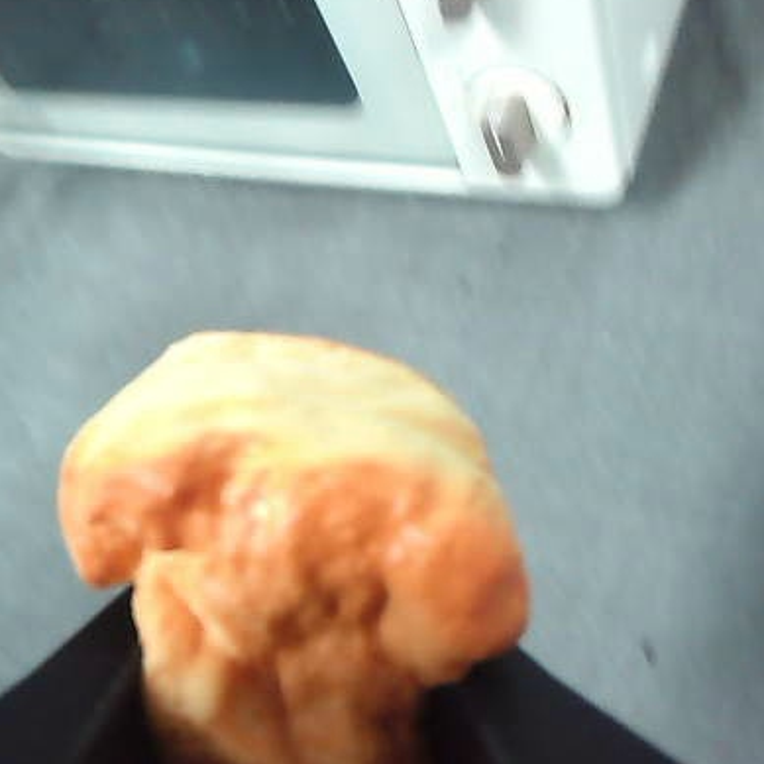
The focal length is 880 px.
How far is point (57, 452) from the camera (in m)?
0.440
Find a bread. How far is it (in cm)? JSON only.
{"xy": [295, 550], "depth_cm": 7.7}
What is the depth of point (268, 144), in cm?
42.0
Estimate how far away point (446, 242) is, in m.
0.404
